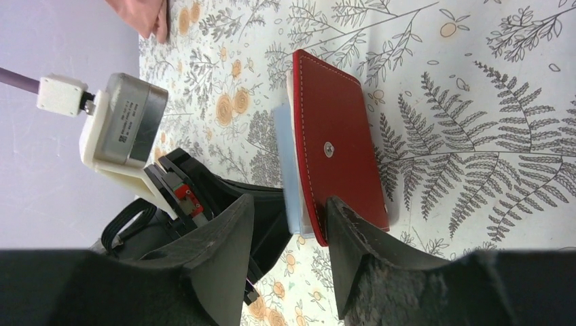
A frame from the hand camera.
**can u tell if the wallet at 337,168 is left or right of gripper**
right

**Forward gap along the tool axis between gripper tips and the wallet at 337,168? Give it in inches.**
0.9 in

